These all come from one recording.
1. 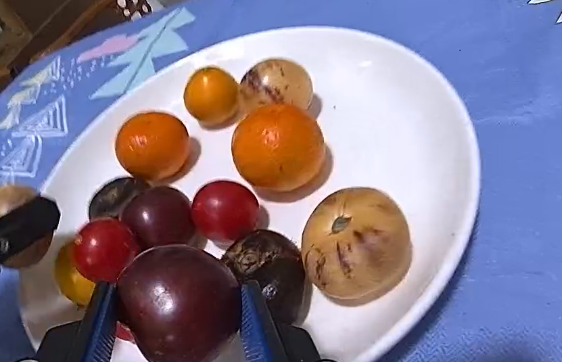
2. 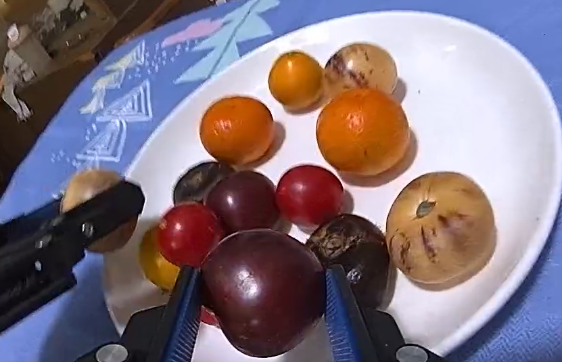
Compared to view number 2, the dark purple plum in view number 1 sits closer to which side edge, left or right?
left

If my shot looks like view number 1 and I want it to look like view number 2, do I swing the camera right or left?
left

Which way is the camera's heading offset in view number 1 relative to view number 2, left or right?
right

